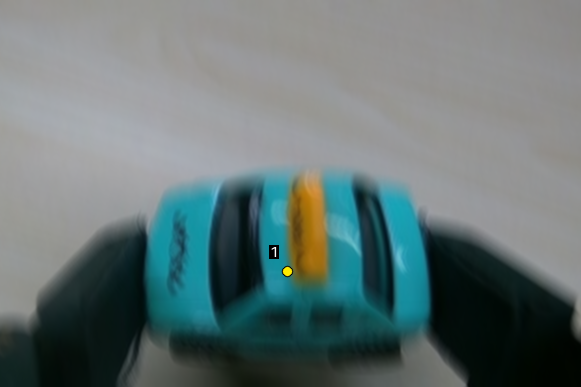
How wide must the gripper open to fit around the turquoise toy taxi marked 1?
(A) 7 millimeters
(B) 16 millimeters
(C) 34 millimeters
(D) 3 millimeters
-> C
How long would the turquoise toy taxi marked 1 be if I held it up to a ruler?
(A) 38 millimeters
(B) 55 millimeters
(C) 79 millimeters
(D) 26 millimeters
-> B
